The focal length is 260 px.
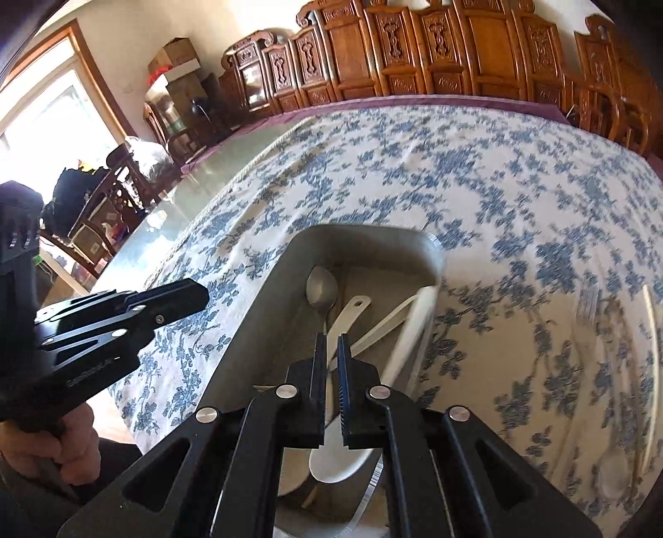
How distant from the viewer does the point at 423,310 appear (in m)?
0.177

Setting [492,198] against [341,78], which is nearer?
[492,198]

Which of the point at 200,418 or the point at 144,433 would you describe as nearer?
the point at 200,418

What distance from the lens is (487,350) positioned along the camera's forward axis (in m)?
0.157

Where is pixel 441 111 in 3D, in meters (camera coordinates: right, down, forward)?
(0.247, -0.374, 0.439)

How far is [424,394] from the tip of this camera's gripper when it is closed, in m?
0.082

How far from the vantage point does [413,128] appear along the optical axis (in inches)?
16.05

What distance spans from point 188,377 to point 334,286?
0.590 feet

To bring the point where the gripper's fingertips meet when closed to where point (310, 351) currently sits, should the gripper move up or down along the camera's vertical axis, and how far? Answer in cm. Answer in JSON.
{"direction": "down", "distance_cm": 2.3}

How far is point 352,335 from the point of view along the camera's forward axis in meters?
0.200

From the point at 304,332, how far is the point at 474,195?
243 mm

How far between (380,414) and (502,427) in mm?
124

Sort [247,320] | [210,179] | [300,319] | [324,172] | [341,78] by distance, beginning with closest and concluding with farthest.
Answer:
[247,320] → [300,319] → [324,172] → [210,179] → [341,78]

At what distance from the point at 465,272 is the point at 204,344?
0.869 ft

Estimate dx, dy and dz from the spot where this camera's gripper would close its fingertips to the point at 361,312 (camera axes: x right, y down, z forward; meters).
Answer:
(0.023, -0.011, 0.065)

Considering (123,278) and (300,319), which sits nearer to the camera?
(300,319)

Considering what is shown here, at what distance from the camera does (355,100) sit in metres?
1.073

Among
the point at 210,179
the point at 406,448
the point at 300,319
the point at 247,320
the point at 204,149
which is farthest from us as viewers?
the point at 204,149

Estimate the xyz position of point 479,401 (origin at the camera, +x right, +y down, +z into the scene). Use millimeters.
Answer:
(102, 84, 138)

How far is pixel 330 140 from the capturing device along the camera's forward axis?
468mm

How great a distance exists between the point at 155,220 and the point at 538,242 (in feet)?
2.608

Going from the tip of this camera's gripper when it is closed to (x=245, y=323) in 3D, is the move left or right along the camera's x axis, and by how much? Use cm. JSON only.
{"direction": "left", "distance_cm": 6.2}

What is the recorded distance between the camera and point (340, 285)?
23.4 centimetres

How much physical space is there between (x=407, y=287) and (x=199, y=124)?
1.893m

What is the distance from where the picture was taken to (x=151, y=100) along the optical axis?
1.164m

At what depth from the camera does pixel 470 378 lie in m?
0.151

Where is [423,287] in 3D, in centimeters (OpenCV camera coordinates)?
(7.7, 0.6, 20.2)
